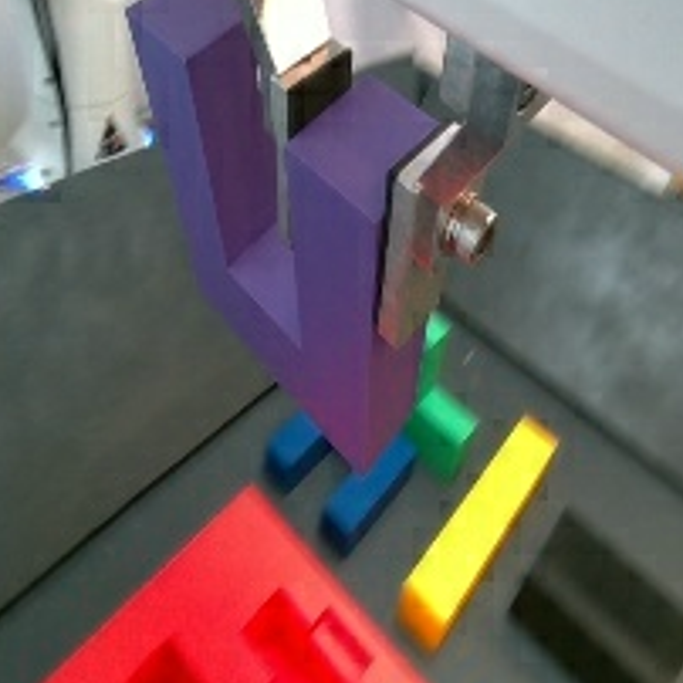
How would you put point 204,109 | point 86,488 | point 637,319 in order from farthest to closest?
point 637,319 > point 86,488 > point 204,109

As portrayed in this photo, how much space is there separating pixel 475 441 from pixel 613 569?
15.4cm

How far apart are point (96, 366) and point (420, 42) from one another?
62.6 cm

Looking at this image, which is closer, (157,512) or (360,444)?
(360,444)

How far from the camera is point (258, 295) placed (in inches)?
7.63

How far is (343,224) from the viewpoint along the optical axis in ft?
0.42

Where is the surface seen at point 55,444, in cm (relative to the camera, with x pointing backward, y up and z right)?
(-40.3, -6.1, -22.4)

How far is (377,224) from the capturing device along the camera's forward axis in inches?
4.71

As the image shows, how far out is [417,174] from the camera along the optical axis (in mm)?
112

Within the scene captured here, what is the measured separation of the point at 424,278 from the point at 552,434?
498mm

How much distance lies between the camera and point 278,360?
0.20 metres

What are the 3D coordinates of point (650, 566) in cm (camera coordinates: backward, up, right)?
(-48.7, -15.5, 28.4)

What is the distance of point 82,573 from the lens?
402 millimetres

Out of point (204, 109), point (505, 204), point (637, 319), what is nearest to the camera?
point (204, 109)

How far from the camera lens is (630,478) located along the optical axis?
55.0 cm

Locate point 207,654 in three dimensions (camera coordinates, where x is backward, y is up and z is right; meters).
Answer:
(-0.327, -0.149, -0.085)

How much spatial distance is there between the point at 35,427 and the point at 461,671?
0.36 metres

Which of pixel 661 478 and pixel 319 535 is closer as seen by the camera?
pixel 319 535

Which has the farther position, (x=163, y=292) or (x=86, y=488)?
(x=163, y=292)

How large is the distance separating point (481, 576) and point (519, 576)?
38mm

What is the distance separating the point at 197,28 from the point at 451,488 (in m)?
0.42

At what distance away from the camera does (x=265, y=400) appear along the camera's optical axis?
54.2cm

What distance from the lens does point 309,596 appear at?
0.36 m
